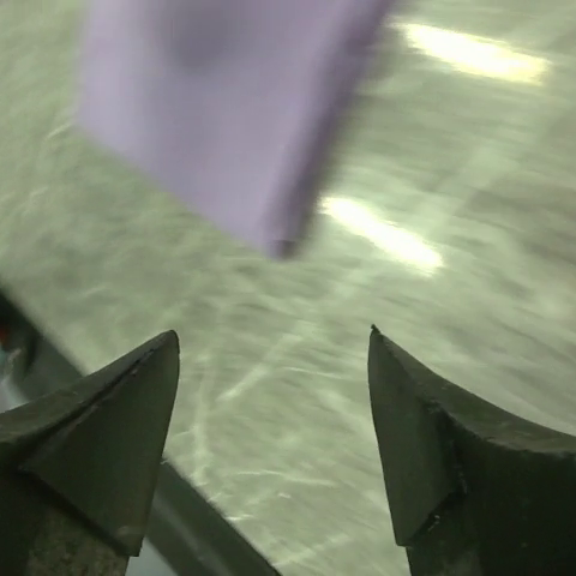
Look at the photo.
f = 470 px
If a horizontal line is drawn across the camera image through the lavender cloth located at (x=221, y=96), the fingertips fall below it.
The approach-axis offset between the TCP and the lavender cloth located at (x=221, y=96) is 20 centimetres.
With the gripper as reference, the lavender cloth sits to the left.
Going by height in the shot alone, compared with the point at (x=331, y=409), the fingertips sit higher.
